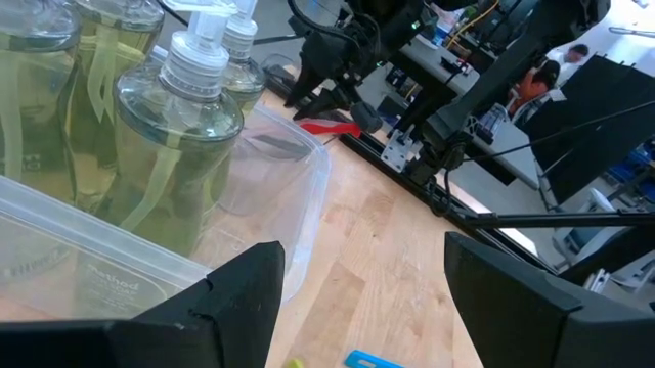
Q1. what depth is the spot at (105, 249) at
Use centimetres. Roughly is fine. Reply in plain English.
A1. The spot at (105, 249) has a depth from the camera of 15 centimetres.

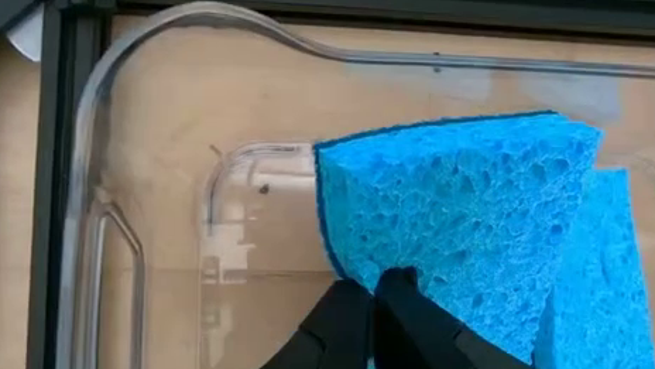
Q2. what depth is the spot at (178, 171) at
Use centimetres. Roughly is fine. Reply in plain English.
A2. The spot at (178, 171) has a depth from the camera of 20 centimetres.

